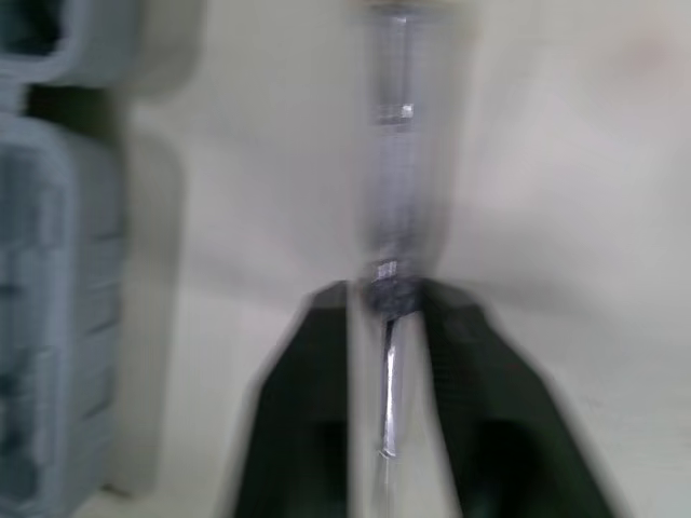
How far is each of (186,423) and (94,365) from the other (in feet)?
0.105

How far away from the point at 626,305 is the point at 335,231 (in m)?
0.068

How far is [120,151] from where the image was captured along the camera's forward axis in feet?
0.375

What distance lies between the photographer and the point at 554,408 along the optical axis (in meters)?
0.064

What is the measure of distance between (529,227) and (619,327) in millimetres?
30

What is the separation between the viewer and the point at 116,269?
0.122 m

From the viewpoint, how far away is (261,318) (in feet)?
0.376

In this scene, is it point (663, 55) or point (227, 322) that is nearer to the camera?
point (663, 55)

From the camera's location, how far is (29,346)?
0.117 m

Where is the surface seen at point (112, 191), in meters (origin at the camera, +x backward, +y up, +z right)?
(-0.115, 0.018, -0.065)

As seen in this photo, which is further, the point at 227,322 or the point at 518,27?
the point at 227,322

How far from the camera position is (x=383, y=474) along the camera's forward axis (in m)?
0.109

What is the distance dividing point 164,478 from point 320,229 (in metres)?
0.095

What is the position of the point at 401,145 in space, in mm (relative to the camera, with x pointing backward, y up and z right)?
(-96, 26, 12)

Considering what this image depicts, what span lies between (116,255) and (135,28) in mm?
60

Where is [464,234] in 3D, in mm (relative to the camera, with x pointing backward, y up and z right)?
(-98, 6, 27)

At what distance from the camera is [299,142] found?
0.103 meters

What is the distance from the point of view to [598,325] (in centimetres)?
9.6

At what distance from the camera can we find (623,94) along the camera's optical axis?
0.287ft

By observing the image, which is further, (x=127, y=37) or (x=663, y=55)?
(x=127, y=37)
